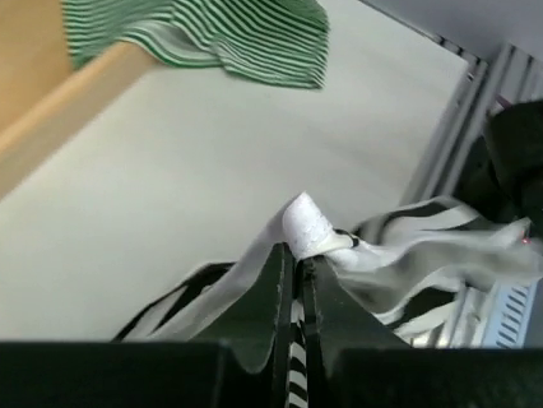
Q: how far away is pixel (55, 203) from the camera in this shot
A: 0.454 m
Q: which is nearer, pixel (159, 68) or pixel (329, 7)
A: Pixel (159, 68)
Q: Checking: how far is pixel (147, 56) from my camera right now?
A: 0.532 m
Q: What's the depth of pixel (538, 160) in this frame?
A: 0.402 m
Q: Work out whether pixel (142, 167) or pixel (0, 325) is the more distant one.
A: Pixel (142, 167)
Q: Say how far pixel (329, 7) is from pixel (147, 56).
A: 0.275 m
